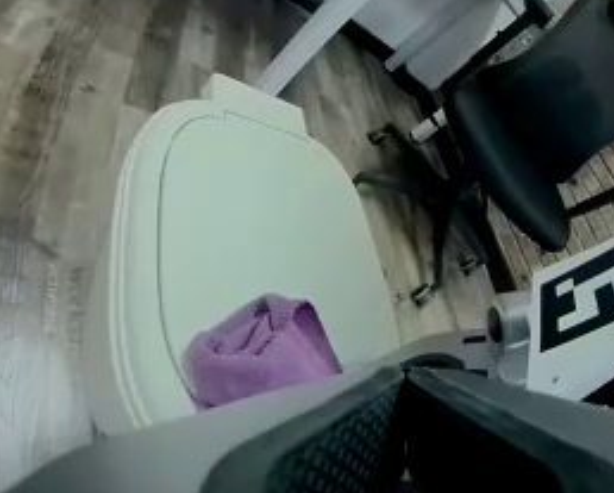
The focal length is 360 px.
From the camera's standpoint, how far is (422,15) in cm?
146.0

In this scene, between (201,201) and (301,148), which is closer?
(201,201)

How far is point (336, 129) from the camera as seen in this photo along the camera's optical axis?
1.15m

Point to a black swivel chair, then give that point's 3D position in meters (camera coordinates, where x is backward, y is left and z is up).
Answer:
(579, 86), at (-0.852, -0.845, 0.496)

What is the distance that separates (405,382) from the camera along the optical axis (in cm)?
10.2

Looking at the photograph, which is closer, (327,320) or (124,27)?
(327,320)

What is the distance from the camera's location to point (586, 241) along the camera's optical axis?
1071 millimetres

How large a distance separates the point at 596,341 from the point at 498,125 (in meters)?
0.95

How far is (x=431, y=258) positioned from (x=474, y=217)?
44.9 centimetres

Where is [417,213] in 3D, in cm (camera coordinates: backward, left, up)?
(-123.7, -39.0, 11.5)

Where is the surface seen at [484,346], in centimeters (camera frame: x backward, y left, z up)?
(-17.7, -9.2, -5.7)

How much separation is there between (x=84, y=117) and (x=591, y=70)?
1.36 m

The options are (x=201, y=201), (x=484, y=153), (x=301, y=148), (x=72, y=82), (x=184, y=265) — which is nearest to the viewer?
(x=184, y=265)

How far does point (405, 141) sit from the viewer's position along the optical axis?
1.20 m

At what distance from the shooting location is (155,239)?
0.706ft

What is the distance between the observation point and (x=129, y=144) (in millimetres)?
673

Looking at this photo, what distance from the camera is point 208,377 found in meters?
0.19

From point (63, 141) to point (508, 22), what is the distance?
5.980ft
